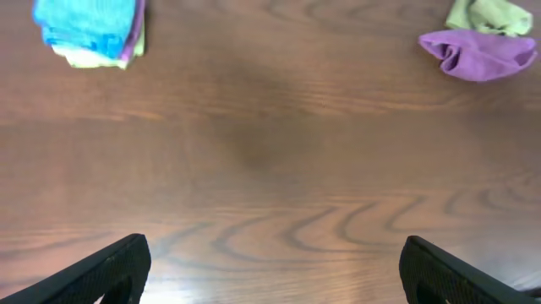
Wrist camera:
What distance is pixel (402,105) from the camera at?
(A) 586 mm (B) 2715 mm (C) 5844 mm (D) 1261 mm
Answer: (A)
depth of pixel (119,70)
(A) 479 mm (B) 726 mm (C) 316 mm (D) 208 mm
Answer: (A)
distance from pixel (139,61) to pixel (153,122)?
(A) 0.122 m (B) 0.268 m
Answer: (A)
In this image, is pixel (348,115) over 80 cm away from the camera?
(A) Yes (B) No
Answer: (B)
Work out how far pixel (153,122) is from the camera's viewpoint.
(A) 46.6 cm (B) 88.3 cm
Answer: (A)
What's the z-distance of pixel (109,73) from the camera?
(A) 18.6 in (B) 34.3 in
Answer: (A)
